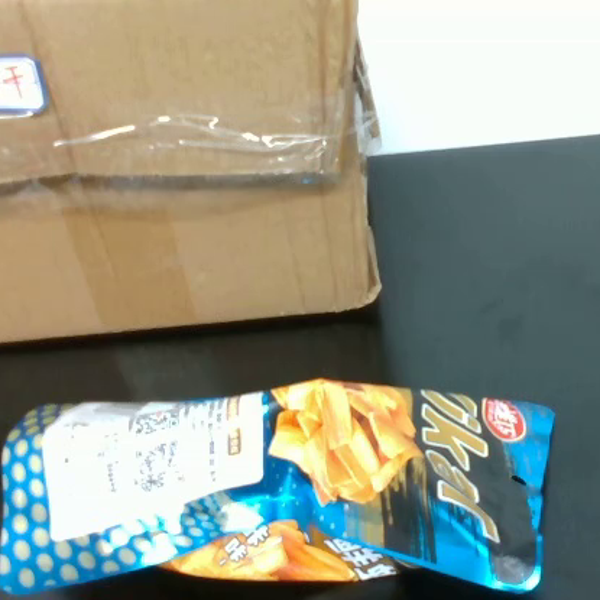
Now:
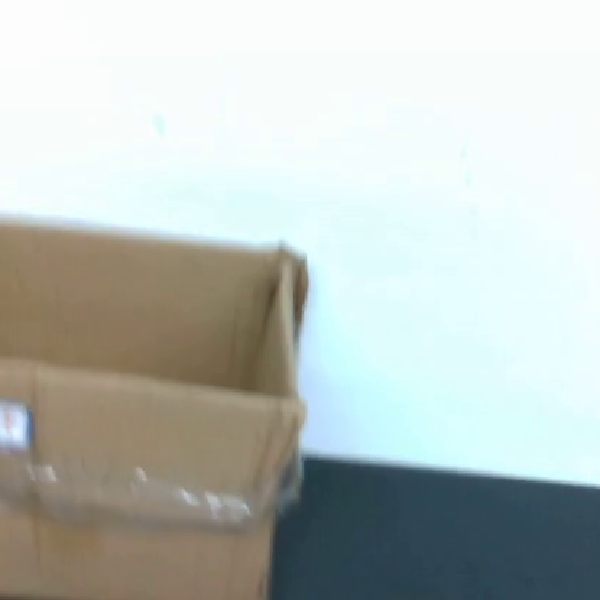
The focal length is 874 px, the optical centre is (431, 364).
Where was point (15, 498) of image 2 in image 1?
[57, 185]
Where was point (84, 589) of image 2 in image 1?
[174, 298]
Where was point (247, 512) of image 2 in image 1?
[323, 145]
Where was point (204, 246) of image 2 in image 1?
out of view
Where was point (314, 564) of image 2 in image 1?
[425, 248]
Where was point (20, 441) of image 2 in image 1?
[36, 99]
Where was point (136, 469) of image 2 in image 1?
[178, 110]
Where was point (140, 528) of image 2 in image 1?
[210, 202]
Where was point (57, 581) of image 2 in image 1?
[141, 295]
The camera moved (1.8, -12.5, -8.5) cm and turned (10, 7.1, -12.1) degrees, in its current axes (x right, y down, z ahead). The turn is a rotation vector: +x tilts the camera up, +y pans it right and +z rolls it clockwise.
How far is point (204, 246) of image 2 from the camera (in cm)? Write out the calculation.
Same point in image 1: out of view, so can't triangulate
Depth by eye ≈ 62.1 cm
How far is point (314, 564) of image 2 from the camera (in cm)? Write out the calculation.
Same point in image 1: (425, 248)
Lens distortion: small
Without the rotation = (425, 248) rotated by (-10, -7.1, 12.1) degrees = (326, 390)
Parallax in y = 390 - 564 = -174 px
Pixels from centre = 390 - 364 = 26 px
Depth = (focal length · move down - pixels from centre · move ahead) / parallax = (874 · (-12.5) - 26 · (-8.5)) / (-174) = (-10925 - (-221)) / (-174) = -10704 / (-174) = 61.5 cm
